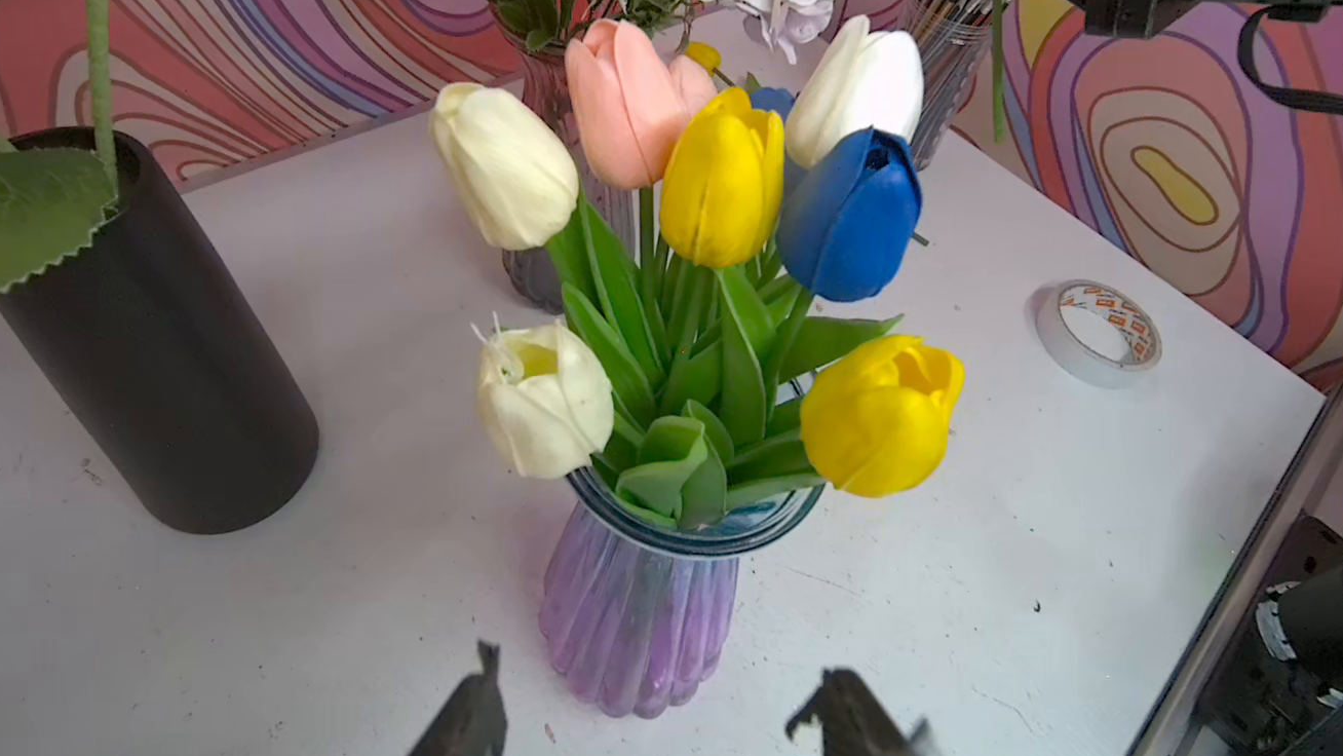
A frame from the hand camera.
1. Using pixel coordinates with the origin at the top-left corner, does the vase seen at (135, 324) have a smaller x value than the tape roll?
yes
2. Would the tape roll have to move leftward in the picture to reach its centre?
yes
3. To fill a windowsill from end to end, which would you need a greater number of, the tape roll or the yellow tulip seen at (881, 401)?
the yellow tulip
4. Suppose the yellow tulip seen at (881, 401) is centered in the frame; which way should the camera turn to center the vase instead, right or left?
left
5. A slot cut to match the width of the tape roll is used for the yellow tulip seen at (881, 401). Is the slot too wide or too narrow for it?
too wide
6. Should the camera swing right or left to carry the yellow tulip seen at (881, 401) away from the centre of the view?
left
